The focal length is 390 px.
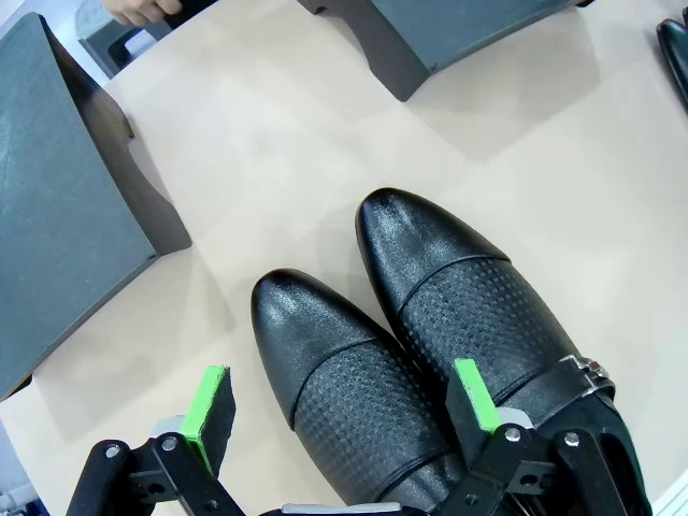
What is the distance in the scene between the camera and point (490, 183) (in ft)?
0.855

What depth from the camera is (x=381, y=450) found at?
0.569ft

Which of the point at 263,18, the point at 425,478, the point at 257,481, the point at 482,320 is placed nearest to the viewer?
the point at 425,478

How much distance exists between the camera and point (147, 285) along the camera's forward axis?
0.279 meters

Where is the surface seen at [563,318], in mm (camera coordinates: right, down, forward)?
(156, 38, 243)

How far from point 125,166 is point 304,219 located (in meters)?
0.137

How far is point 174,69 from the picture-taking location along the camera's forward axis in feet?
0.983

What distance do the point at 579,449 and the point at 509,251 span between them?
18.9 centimetres

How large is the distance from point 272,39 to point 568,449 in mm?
342

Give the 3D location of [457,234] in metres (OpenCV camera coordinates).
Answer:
(0.066, -0.017, 0.219)

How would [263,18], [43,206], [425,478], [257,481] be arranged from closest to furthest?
[425,478]
[43,206]
[257,481]
[263,18]

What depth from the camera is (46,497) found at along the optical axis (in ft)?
0.894

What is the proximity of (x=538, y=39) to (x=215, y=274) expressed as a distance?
33.2cm

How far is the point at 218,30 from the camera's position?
0.301 metres

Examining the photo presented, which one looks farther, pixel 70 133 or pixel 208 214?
pixel 208 214

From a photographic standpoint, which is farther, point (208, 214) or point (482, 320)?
point (208, 214)

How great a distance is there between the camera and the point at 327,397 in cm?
19.8

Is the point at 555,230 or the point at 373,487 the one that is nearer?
the point at 373,487

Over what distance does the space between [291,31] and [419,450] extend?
323 mm

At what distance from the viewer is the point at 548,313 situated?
0.201m

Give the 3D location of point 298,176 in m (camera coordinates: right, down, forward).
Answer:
(-0.032, -0.063, 0.276)

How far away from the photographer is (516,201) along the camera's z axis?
0.257 metres

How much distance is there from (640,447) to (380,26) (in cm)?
36.7
